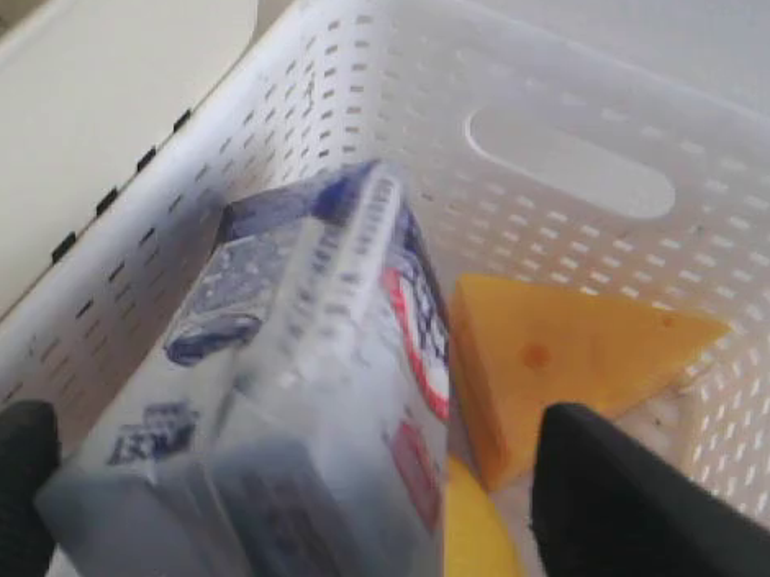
how far is the basket near x=561, y=169 off the gripper centerline, left or right?
(A) 6.9 centimetres to the left
(B) 6.9 centimetres to the right
B
how much further does the gripper need to advance to be level with the basket near x=561, y=169
(A) 3.4 centimetres
(B) 5.9 centimetres
(C) 10.2 centimetres
(D) 17.8 centimetres
C
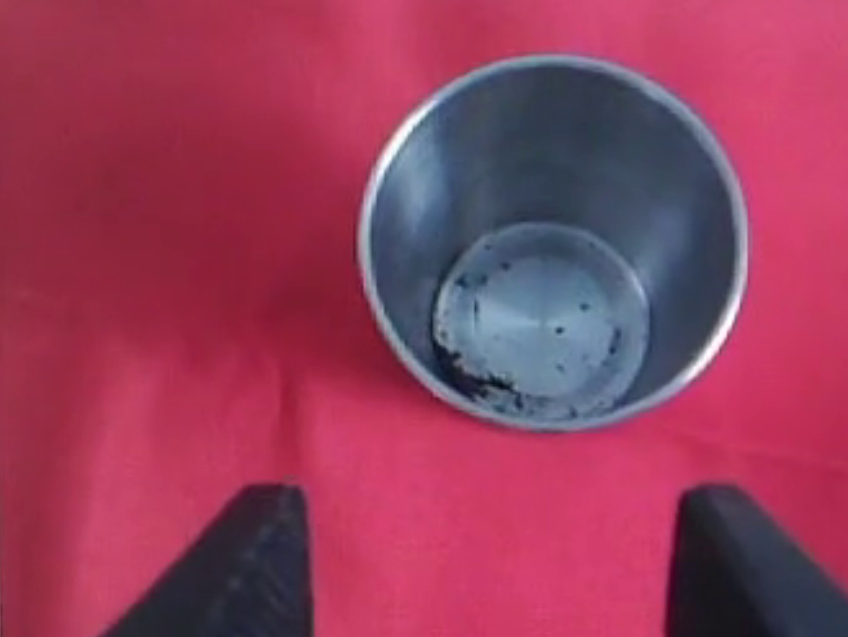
how far is the steel cup near x=552, y=246 off the gripper centerline, left or right? I need it in centimetres.
1.9 centimetres to the right
how much further does the gripper need to advance to be level with the steel cup near x=552, y=246
(A) 12.6 centimetres
(B) 20.7 centimetres
(C) 34.0 centimetres
B
